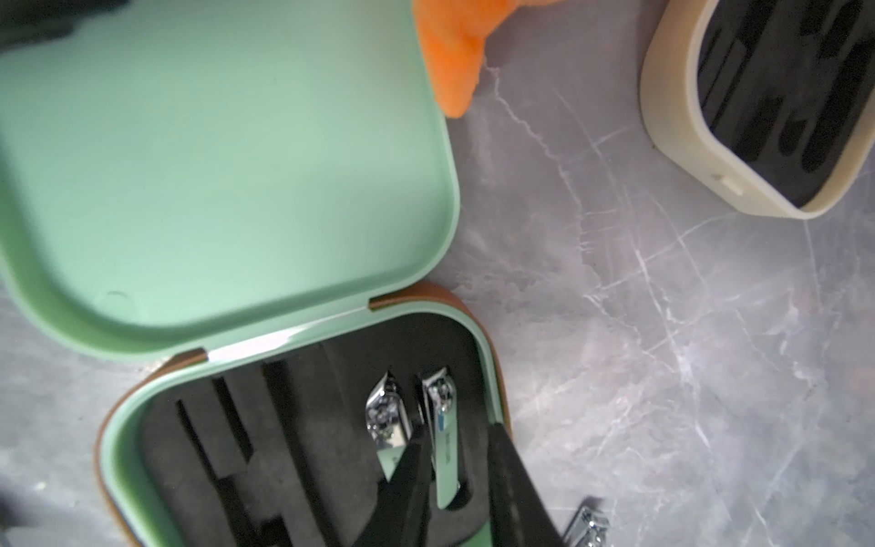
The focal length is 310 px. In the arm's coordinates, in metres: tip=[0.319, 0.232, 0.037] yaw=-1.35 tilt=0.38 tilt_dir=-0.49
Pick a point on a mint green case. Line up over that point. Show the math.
Mint green case: pixel (213, 166)
Going straight down, the gripper lands at: (434, 412)
Error right in the picture ~ -0.061 m
Error up in the picture ~ 0.076 m
Picture right, in the arm's axes = (cos(yaw), sin(yaw)) = (cos(-1.35), sin(-1.35)) = (0.219, -0.976)
Picture up, in the arm's axes = (-sin(yaw), cos(yaw)) = (0.976, 0.219)
Move = error right * picture right + error up * picture up = -0.061 * (0.219, -0.976) + 0.076 * (0.976, 0.219) = (0.061, 0.076) m
Target = tip + move = (0.319, 0.232) + (0.061, 0.076) = (0.380, 0.308) m
Length of the move = sqrt(0.061**2 + 0.076**2) = 0.097 m
Lined up before the move (within 0.02 m)? 0.097 >= 0.02, so no
